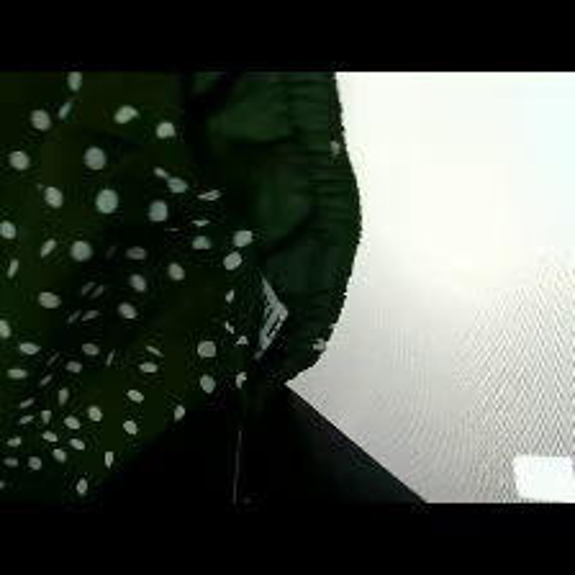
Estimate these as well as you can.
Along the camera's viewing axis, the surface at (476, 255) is 14.5 cm out.
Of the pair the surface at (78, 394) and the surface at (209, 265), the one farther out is the surface at (78, 394).
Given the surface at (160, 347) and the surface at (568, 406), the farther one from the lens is the surface at (160, 347).
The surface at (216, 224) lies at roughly 16.7 cm from the camera.
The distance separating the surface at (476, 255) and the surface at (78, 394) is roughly 13.4 cm.
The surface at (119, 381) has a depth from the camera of 19.5 cm.
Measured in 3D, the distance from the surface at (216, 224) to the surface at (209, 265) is 1.2 cm.
